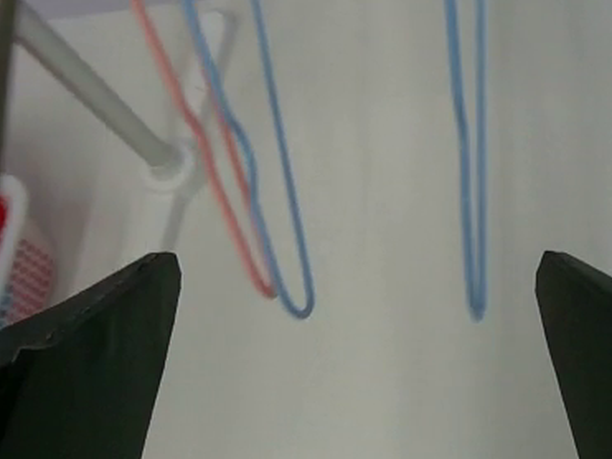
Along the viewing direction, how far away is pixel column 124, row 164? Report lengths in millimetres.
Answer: Approx. 678 mm
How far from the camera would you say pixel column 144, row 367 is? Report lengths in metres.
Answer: Approx. 0.135 m
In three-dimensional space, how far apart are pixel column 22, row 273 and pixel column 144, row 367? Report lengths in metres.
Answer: Approx. 0.495 m
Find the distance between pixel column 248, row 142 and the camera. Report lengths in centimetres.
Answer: Approx. 61.8 cm
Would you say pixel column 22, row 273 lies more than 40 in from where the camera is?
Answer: Nope
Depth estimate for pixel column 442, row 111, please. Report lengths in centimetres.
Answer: Approx. 58.0 cm
